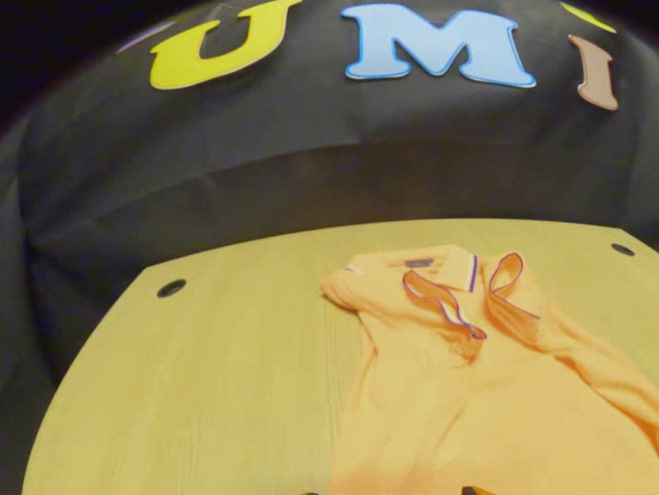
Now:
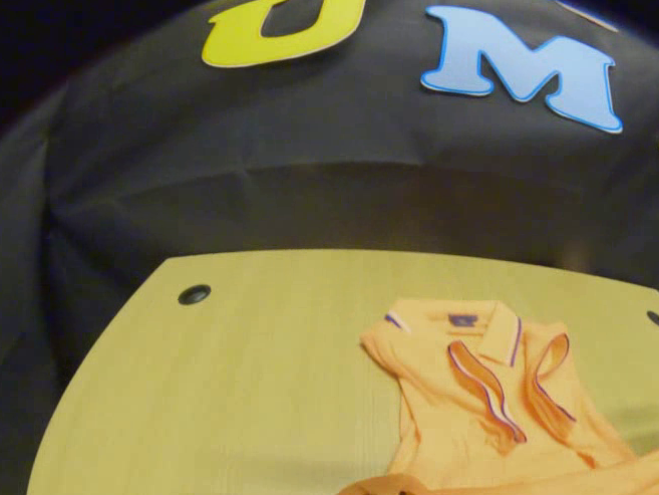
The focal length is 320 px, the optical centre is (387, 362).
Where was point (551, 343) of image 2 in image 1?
[502, 261]
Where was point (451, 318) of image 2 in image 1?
[408, 263]
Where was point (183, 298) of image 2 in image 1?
[160, 293]
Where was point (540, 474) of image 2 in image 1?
[514, 377]
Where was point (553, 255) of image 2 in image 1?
[507, 208]
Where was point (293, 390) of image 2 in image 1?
[260, 338]
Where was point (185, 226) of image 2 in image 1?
[158, 234]
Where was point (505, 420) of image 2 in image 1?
[463, 324]
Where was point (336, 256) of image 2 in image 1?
[298, 238]
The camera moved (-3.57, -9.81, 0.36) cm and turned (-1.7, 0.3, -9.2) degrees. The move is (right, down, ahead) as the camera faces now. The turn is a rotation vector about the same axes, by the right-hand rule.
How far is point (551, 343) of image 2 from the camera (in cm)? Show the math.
Same point in image 1: (502, 261)
Lens distortion: too large to triangulate
Depth ~ 35.4 cm
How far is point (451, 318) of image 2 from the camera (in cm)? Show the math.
Same point in image 1: (408, 263)
Lens distortion: too large to triangulate
Depth ~ 44.1 cm
